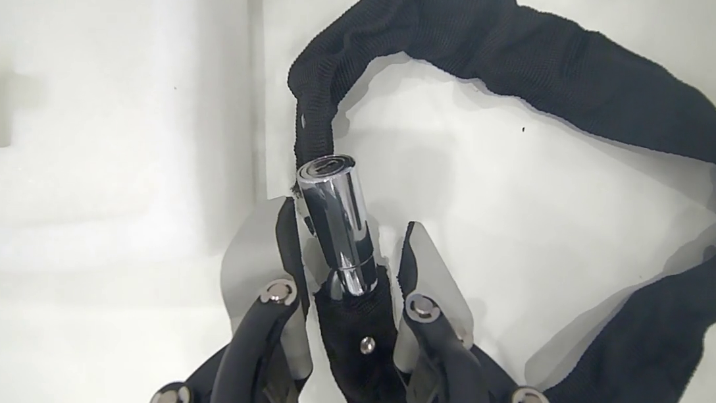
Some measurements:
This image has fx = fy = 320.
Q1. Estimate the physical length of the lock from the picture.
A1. 4.9 centimeters

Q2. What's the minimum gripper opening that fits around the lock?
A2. 1.7 centimeters

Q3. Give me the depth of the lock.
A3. 9.6 centimeters

